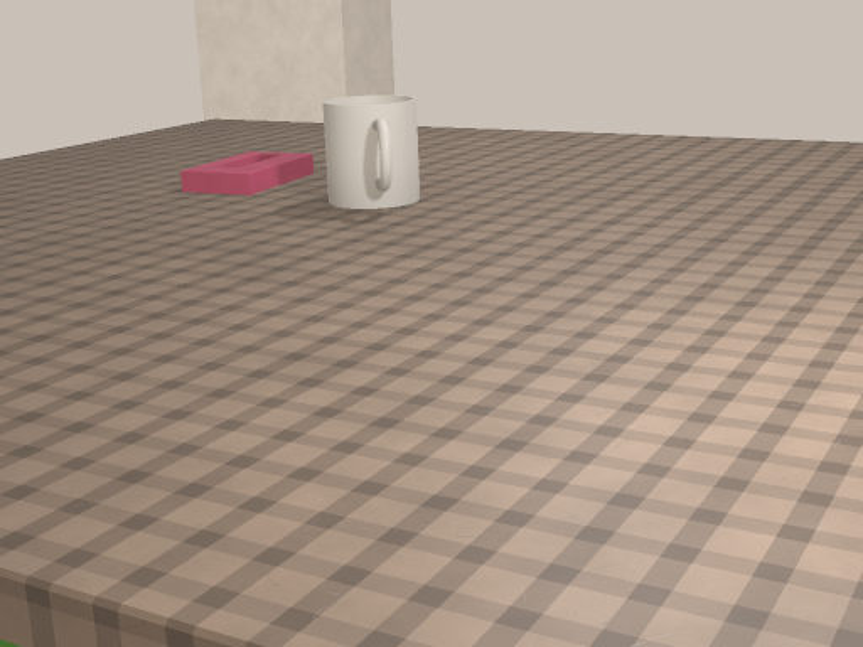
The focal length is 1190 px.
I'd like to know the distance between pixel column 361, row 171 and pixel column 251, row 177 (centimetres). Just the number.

14

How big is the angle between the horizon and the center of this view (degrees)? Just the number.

17

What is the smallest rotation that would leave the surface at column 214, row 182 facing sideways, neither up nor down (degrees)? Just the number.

0

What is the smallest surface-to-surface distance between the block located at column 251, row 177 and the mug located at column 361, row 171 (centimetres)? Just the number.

8

